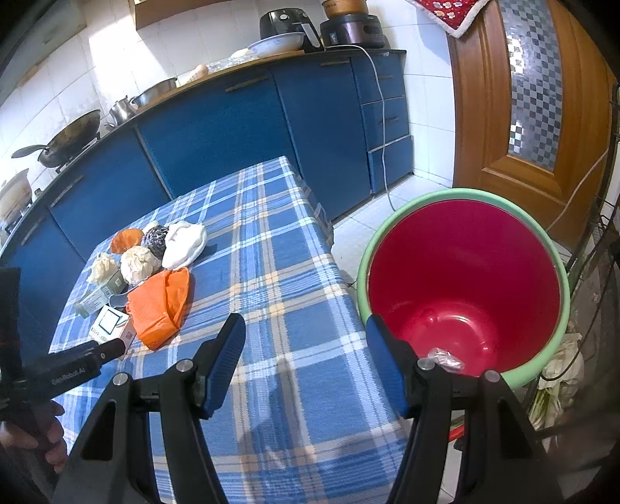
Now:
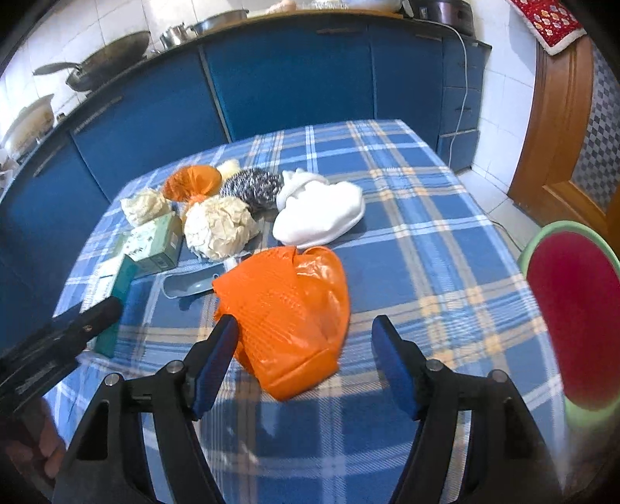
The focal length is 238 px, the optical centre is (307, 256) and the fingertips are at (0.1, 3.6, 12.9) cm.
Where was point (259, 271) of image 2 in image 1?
[148, 285]
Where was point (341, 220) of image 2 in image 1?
[191, 249]
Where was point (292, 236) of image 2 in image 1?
[171, 263]
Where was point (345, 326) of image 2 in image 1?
[182, 308]
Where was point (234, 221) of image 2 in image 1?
[140, 260]
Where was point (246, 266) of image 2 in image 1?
[144, 283]
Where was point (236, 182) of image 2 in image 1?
[146, 236]
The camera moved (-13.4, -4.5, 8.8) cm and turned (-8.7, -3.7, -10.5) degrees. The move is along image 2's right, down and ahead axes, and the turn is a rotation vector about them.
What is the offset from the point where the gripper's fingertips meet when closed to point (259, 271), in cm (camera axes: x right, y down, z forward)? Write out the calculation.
Same point in image 1: (148, 285)
Lens distortion: too large to triangulate
Estimated depth ≈ 14.9 cm
Right of the camera = (x - centre x) · depth / focal length = (259 - 307) · 14.9 / 238 = -3.0 cm
Down from the camera = (y - centre y) · depth / focal length = (271 - 256) · 14.9 / 238 = 0.9 cm
Offset = (right, down, depth) - fingertips = (-3.0, 0.9, 14.9) - (0.1, 3.6, 12.9) = (-3.1, -2.7, 2.0) cm
Is that point where the fingertips would close? no
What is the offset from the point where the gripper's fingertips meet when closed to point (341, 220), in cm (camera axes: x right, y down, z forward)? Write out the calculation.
Same point in image 1: (191, 249)
Lens distortion: too large to triangulate
Estimated depth ≈ 16.7 cm
Right of the camera = (x - centre x) · depth / focal length = (341 - 307) · 16.7 / 238 = 2.4 cm
Down from the camera = (y - centre y) · depth / focal length = (220 - 256) · 16.7 / 238 = -2.5 cm
Offset = (right, down, depth) - fingertips = (2.4, -2.5, 16.7) - (0.1, 3.6, 12.9) = (2.3, -6.1, 3.8) cm
Is that point where the fingertips would close? no
